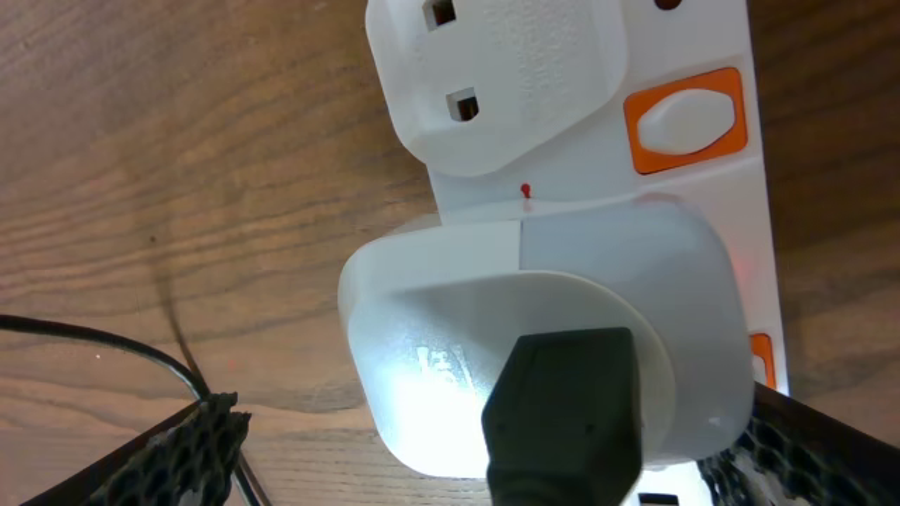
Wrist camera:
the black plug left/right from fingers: Right: 1.2cm
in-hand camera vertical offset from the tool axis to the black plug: Up: 3.6cm
